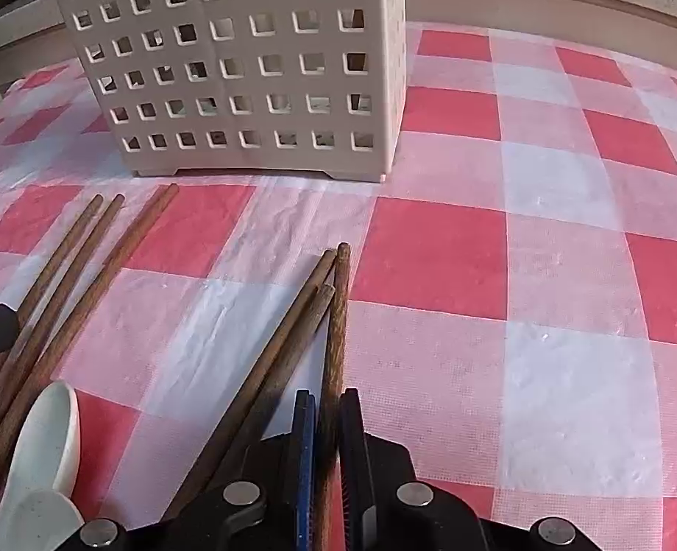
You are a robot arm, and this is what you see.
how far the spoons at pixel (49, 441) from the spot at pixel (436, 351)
12.7 cm.

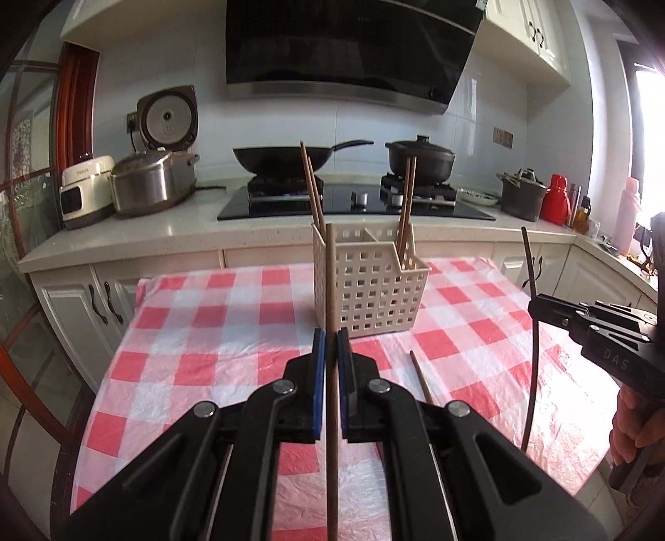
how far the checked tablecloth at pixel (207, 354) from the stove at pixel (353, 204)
51.9 cm.

